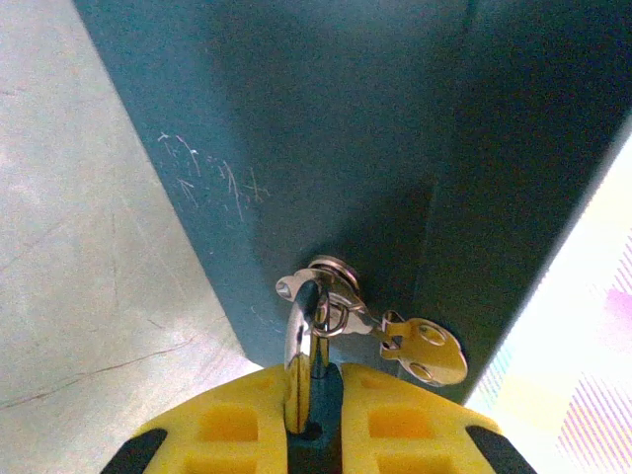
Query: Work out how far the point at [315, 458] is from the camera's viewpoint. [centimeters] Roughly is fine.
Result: That's 7 cm.
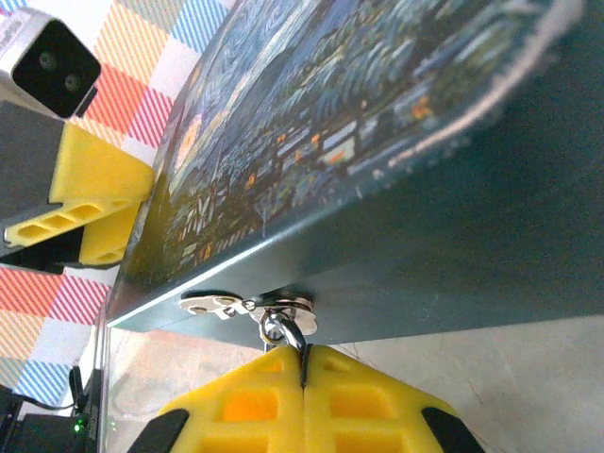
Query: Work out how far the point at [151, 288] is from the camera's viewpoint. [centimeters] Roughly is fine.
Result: That's 11 cm.
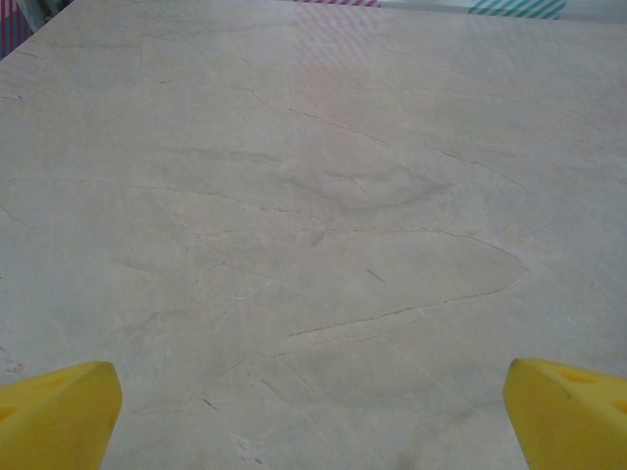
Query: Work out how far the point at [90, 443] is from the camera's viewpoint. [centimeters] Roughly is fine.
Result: That's 8 cm.
